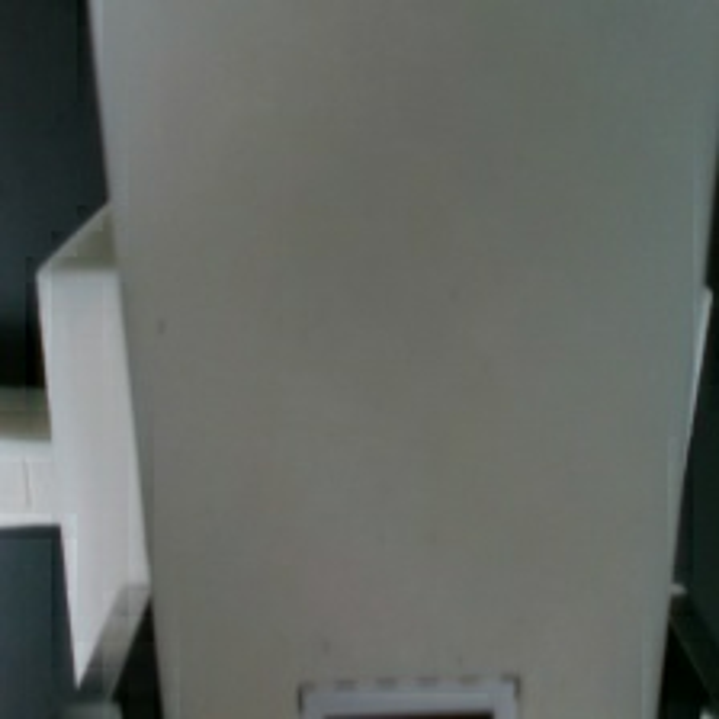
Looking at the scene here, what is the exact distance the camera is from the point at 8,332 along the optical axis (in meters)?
0.21

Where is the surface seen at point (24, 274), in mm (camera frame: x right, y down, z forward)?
(-142, -19, 211)

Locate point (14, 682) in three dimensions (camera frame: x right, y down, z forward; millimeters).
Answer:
(-169, 89, 243)

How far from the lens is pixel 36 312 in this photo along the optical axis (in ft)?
0.70

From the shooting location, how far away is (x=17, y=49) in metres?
0.20

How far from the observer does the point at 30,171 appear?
0.672 feet

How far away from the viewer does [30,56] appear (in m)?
0.20

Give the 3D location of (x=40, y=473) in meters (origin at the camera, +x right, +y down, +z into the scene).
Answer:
(-0.128, 0.027, 0.201)

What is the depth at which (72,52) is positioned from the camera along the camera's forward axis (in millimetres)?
199

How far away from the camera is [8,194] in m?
0.20

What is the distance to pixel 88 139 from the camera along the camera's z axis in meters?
0.20

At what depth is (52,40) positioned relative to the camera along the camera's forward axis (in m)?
0.20
